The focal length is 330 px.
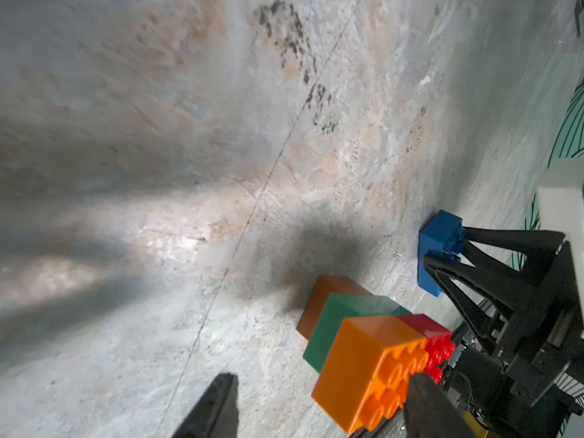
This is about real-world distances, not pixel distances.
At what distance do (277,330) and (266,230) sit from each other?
0.184 feet

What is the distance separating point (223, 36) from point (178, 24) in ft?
0.044

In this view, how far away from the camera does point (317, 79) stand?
4.98 inches

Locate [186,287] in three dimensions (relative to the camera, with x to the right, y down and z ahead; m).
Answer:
(-0.037, 0.022, 0.122)

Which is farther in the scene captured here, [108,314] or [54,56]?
[108,314]

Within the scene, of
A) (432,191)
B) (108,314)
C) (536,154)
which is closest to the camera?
(108,314)

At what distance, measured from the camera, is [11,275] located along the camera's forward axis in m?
0.086

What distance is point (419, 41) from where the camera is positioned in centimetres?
16.2

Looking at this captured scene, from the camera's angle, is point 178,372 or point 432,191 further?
point 432,191

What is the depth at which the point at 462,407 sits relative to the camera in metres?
0.431

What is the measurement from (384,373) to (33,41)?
13.5 cm

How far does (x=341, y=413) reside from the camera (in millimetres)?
122

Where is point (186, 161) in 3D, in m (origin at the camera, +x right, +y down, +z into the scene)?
(-0.032, -0.017, 0.104)

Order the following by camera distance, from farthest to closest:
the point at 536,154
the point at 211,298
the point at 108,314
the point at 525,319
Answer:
the point at 536,154 → the point at 525,319 → the point at 211,298 → the point at 108,314

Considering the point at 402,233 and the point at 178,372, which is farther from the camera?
the point at 402,233

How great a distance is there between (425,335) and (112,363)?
0.413 feet

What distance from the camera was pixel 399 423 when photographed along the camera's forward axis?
39.6 centimetres

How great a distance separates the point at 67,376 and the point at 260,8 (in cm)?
11.9

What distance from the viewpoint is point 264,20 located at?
103mm

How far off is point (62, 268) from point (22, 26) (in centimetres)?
5.4

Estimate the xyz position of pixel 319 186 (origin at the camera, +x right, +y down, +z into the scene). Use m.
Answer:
(0.013, -0.014, 0.150)

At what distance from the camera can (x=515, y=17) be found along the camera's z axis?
234mm

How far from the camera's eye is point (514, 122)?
326 mm
